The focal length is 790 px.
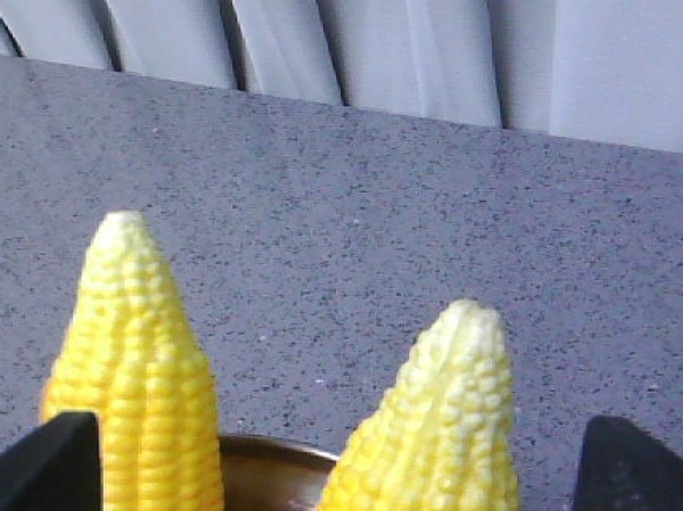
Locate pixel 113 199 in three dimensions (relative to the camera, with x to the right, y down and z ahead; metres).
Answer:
(-0.161, -0.039, 0.565)

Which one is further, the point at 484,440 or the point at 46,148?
the point at 46,148

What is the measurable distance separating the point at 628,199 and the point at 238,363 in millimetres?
241

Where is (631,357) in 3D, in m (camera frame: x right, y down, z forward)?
(0.141, 0.050, 0.385)

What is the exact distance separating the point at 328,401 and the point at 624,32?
246 millimetres

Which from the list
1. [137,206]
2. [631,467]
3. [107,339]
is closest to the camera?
[631,467]

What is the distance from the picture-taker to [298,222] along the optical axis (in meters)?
0.51

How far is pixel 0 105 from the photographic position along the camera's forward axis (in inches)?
27.51

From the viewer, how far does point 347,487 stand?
0.17 m

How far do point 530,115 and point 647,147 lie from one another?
0.07m

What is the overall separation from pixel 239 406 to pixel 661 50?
0.29 meters

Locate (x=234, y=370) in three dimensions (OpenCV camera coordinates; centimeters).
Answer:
(-5.8, 6.3, 43.1)

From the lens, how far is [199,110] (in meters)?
0.62

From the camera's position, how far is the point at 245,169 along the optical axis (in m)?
0.56

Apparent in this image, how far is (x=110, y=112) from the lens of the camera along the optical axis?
651mm

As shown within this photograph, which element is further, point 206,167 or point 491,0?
point 206,167

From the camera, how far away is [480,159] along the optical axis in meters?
0.51

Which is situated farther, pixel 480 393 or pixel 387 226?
pixel 387 226

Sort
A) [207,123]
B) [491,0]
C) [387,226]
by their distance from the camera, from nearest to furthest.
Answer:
[491,0]
[387,226]
[207,123]

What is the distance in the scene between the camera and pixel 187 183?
0.56 meters

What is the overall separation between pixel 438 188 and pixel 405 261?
0.215ft

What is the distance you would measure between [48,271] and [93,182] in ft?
0.30

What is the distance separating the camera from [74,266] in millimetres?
520
